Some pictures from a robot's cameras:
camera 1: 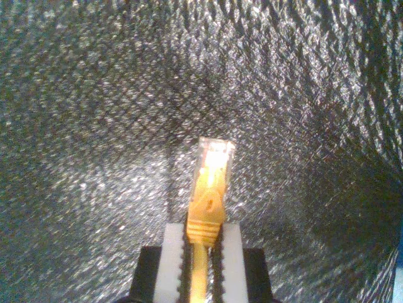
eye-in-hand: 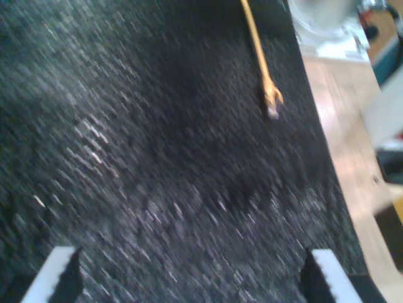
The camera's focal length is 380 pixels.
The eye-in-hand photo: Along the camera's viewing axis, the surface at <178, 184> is 304 millimeters out.
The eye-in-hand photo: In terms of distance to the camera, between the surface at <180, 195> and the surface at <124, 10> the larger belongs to the surface at <124, 10>.
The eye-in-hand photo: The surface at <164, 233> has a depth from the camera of 281 millimeters.
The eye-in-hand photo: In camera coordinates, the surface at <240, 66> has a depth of 396 millimeters.
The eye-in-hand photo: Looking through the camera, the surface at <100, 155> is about 301 millimeters away.
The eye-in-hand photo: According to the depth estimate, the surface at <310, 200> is 329 millimeters from the camera.
